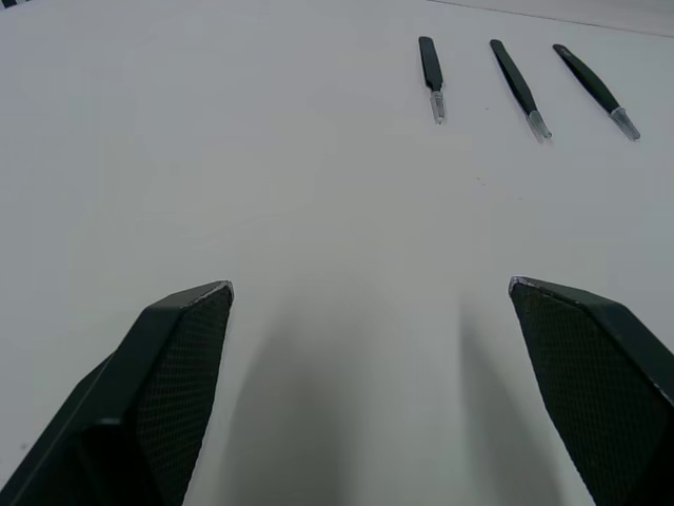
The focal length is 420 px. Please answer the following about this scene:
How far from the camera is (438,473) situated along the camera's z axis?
0.10 m

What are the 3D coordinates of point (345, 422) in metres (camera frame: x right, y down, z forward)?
(0.002, 0.043, 0.106)

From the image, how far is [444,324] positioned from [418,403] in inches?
1.06

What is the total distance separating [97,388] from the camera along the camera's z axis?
2.29 inches

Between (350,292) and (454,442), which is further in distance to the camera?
(350,292)

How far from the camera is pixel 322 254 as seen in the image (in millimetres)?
142

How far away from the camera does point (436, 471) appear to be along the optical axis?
0.10 meters

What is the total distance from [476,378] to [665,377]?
0.195ft

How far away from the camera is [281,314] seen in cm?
12.5

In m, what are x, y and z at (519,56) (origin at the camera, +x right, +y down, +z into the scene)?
(0.118, -0.126, 0.265)

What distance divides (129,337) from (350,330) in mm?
68

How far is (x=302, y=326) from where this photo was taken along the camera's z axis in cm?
12.3

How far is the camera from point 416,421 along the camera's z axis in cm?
10.7

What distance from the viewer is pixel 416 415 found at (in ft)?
0.35

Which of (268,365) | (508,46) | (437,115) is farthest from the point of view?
(508,46)

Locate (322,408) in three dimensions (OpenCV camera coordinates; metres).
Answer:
(-0.004, 0.041, 0.108)

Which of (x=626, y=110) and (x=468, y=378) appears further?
(x=626, y=110)

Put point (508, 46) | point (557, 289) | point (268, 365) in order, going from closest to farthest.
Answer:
point (557, 289) → point (268, 365) → point (508, 46)

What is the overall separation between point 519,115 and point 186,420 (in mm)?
212

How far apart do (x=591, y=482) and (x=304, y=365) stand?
0.07 metres

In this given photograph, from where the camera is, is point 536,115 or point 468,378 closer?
point 468,378

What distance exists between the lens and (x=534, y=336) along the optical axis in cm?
9.1

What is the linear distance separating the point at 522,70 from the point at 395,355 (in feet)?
0.71
